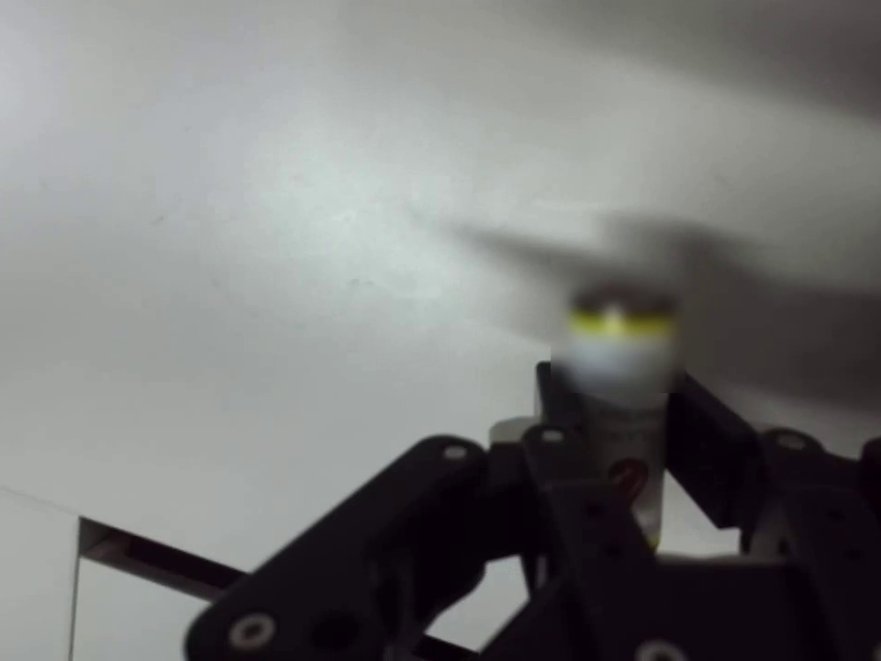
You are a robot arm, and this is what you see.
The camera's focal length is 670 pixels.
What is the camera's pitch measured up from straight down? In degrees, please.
21

